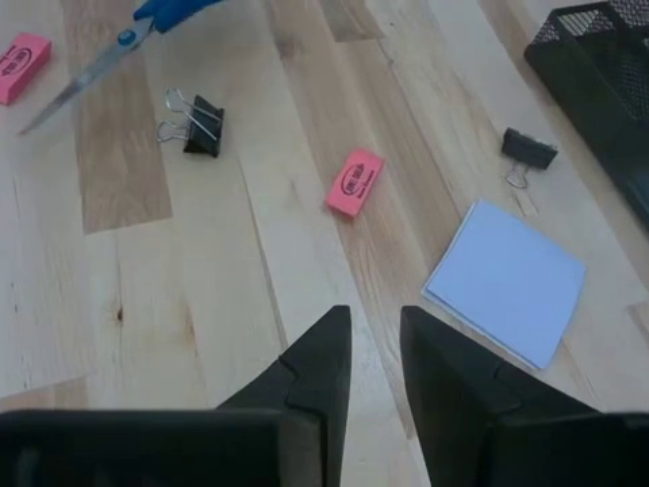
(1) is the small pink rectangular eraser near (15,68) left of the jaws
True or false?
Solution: True.
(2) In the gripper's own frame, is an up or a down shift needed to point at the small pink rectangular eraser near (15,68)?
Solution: Up.
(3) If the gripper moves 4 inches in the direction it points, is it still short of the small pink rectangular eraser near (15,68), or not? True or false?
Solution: True.
